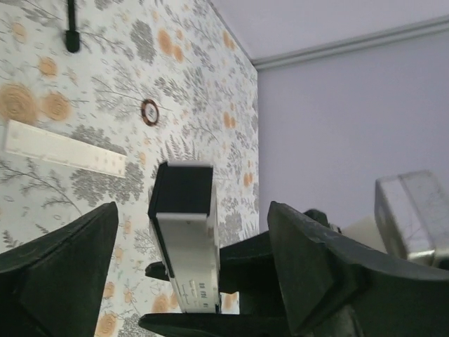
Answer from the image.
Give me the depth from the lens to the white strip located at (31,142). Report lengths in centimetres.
27.5 cm
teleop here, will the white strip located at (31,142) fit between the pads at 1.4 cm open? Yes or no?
no
